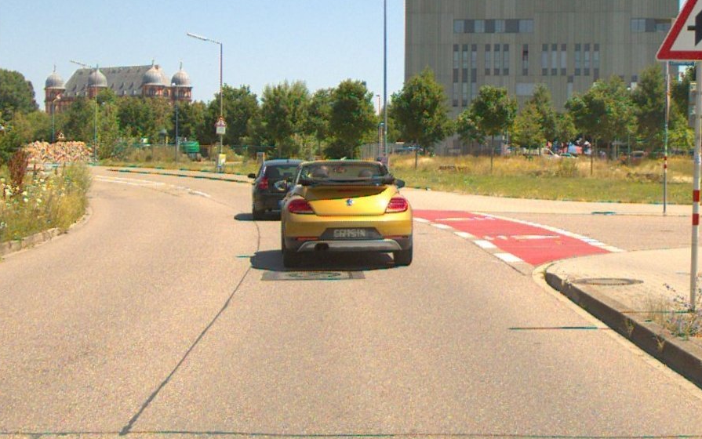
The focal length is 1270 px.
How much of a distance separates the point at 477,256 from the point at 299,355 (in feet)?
29.4

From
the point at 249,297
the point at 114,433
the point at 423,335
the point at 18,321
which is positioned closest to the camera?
the point at 114,433

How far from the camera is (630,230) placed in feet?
78.1

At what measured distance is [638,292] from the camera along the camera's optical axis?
40.5ft

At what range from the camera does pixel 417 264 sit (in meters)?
17.1

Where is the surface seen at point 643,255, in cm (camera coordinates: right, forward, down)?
(406, 1756, 48)

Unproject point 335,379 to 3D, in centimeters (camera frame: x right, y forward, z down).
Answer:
(-11, 855, 102)

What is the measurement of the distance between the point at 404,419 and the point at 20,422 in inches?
85.0

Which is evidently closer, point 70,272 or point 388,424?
point 388,424

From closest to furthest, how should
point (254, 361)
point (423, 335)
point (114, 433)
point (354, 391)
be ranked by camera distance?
1. point (114, 433)
2. point (354, 391)
3. point (254, 361)
4. point (423, 335)

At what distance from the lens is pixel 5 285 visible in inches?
604

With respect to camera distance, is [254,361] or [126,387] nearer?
[126,387]

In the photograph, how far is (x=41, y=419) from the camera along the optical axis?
24.0 ft

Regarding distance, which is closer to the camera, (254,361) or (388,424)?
(388,424)

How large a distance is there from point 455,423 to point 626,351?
2.99m

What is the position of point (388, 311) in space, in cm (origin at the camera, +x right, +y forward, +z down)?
(36, 1233, 85)

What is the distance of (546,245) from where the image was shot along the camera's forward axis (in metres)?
20.6

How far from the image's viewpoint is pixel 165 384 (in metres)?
8.26

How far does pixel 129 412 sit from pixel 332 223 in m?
9.17

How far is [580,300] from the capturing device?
12971 mm

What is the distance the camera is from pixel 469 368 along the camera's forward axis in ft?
29.5

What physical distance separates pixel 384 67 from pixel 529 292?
43.5 metres

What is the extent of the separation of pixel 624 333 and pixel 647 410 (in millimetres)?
3262
